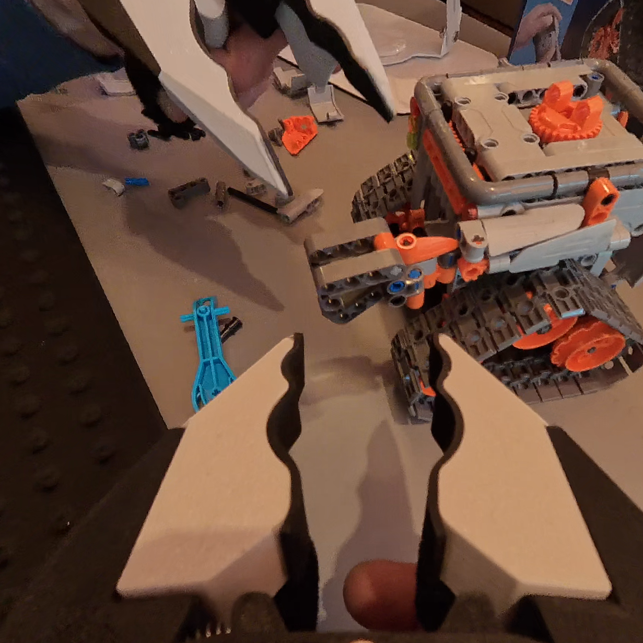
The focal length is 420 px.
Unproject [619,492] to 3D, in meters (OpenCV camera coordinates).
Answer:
(0.055, 0.031, 0.068)

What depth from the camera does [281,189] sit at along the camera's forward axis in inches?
7.71

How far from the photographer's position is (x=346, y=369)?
0.241 metres

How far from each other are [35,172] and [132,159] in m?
0.069

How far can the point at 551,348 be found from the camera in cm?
18.1

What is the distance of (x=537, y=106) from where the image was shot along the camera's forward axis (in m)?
0.183

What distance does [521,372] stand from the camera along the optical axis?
0.660 feet

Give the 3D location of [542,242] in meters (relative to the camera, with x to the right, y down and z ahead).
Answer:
(0.079, -0.027, 0.147)

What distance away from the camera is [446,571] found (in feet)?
0.218

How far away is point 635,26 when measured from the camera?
0.329 metres

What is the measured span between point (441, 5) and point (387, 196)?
1.601ft

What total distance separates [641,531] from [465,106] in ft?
0.564

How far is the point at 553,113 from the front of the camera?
0.173m

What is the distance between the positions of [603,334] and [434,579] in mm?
126

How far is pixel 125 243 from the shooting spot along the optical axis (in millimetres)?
321

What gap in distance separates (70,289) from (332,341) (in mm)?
156

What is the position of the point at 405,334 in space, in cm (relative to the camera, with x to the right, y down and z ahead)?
(4.1, 0.8, 20.1)
